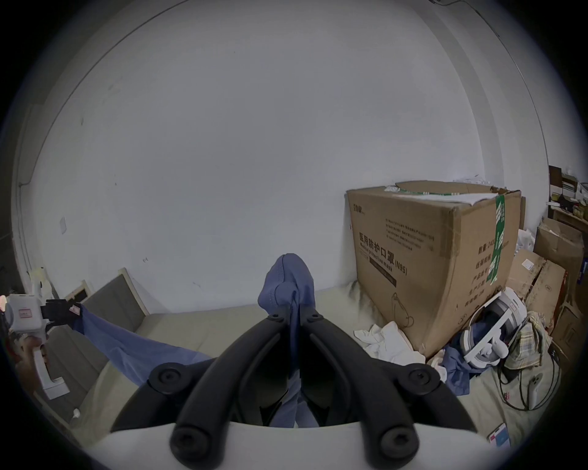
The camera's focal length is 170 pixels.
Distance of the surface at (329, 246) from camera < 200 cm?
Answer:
yes
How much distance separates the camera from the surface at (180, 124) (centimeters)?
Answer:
66.2 cm
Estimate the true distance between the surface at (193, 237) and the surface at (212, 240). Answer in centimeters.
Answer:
11.7 cm
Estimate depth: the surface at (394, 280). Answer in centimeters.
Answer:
51.0 cm
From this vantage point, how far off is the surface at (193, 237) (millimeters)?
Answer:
831 mm
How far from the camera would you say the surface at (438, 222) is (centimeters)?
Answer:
27.6 cm
